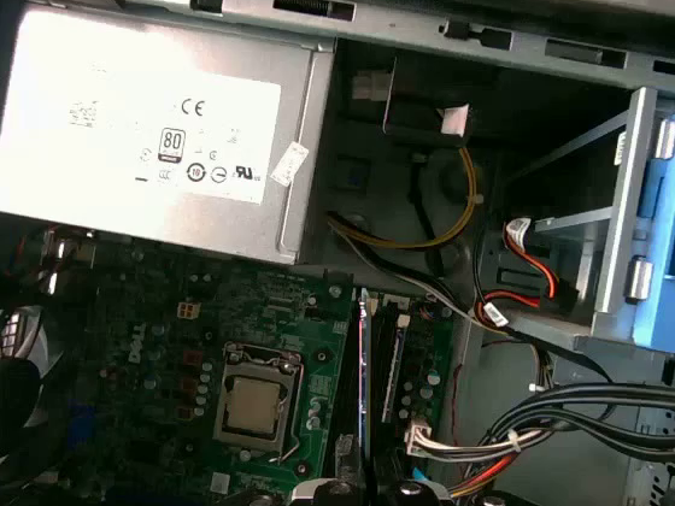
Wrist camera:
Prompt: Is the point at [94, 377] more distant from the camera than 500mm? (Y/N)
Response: N

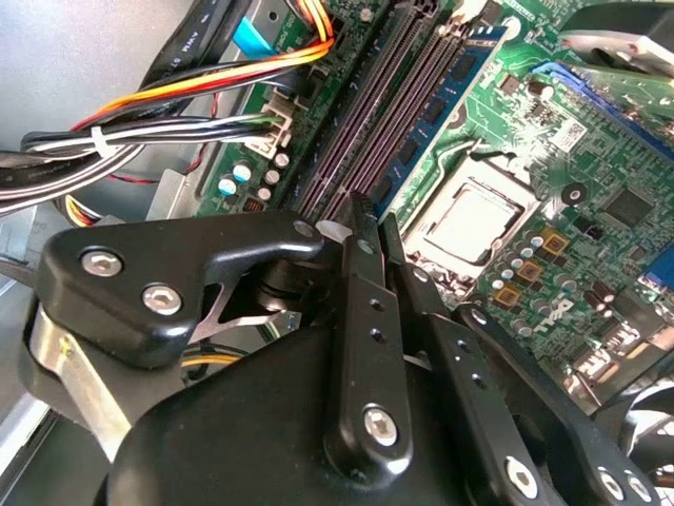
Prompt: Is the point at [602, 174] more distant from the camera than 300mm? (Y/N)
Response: N

